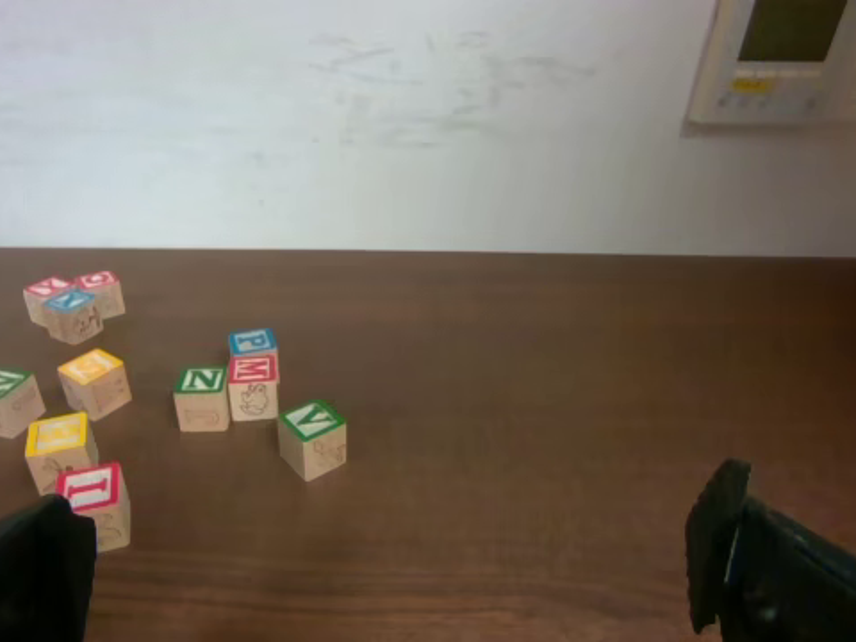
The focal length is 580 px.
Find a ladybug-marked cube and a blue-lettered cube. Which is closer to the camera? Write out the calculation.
Ladybug-marked cube: at (2, 400), depth ≈ 34.8 cm
Blue-lettered cube: at (74, 323), depth ≈ 45.1 cm
Compare the depths: 34.8 < 45.1
Answer: ladybug-marked cube
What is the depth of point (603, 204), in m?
0.609
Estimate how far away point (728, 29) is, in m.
0.528
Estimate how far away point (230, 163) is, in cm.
58.2
